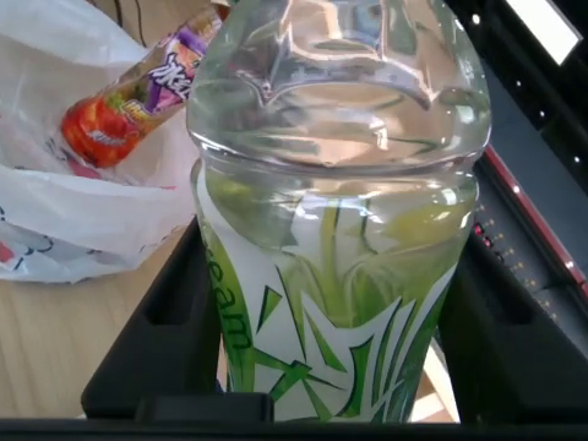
Q: Order pixel <81, 194> and pixel <121, 143> by distance to the camera: which is closest?
A: Closer: pixel <81, 194>
Q: Looking at this photo, is pixel <58, 141> or pixel <7, 229> farther from where the picture was taken?
A: Pixel <58, 141> is farther.
Q: What's the camera's distance to pixel <96, 354> in mm?
A: Close to 265 mm.
Q: Which would the camera see as farther away: pixel <81, 186> or pixel <69, 173>?
A: Pixel <69, 173> sits farther back.
Q: How far apart, point to point, are pixel <58, 141> and pixel <81, 194> in mm?
A: My estimate is 145 mm.
Q: Please estimate how far pixel <96, 354> lies from pixel <81, 186>. Answer in mm.
A: Just about 111 mm.
